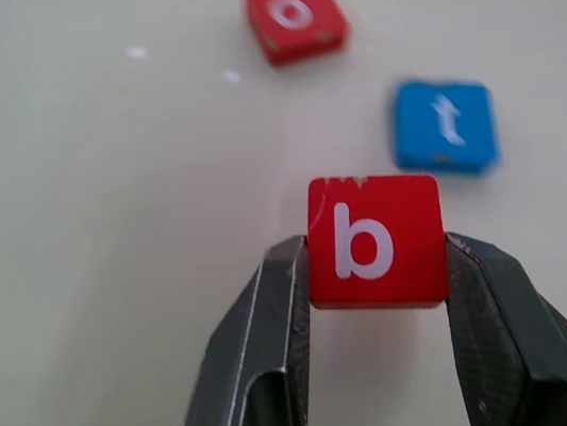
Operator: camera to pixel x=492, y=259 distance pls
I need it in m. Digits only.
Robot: 0.076
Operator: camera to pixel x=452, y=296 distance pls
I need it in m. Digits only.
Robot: 0.090
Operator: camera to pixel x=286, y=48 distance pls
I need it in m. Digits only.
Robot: 0.150
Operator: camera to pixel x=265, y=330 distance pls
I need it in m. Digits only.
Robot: 0.067
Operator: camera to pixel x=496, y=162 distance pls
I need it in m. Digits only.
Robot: 0.138
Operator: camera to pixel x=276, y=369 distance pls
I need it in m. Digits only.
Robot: 0.061
